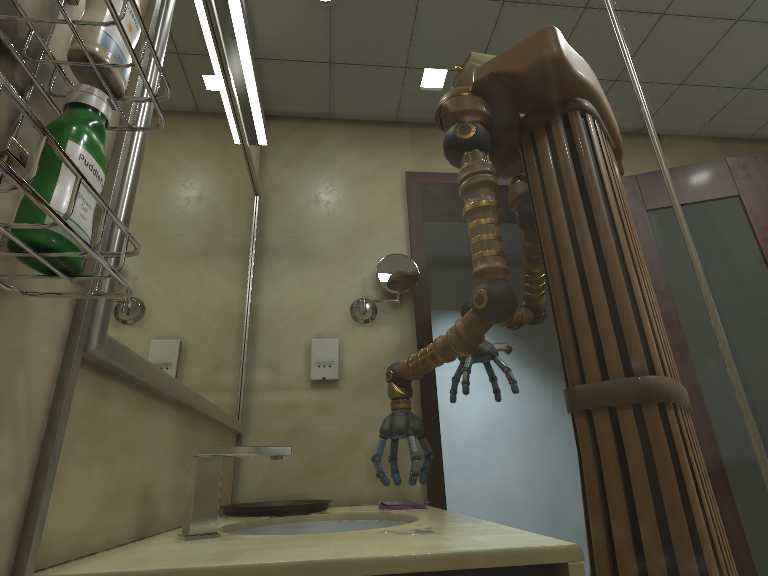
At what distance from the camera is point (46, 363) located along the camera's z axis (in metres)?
0.499

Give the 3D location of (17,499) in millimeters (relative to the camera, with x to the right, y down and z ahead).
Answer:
(-367, 212, 455)

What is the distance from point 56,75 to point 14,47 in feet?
0.225

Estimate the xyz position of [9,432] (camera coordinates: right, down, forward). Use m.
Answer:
(-0.365, 0.141, 0.443)

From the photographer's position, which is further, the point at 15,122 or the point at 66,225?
the point at 15,122

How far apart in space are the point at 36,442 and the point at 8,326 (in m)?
0.134

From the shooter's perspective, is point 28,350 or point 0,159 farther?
point 28,350

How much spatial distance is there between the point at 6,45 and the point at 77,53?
57 millimetres

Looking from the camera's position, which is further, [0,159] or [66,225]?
[66,225]

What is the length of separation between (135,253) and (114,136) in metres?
0.296

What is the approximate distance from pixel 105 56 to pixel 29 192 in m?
0.241

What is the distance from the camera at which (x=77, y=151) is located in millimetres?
403

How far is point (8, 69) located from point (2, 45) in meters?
0.021

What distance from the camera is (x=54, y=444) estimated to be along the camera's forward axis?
492mm

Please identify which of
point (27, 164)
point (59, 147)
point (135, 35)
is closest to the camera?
point (59, 147)

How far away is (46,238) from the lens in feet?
1.198

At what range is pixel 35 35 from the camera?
46.2 cm

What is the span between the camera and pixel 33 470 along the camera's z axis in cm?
47.9

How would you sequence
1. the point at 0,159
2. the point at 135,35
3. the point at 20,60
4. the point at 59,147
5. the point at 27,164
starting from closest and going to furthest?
the point at 0,159, the point at 59,147, the point at 20,60, the point at 27,164, the point at 135,35

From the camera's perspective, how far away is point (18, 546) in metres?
0.454

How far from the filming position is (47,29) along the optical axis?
1.607 feet

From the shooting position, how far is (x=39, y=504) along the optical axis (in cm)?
46.9

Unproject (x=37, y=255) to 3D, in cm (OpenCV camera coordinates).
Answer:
(-27.3, -2.6, 35.8)
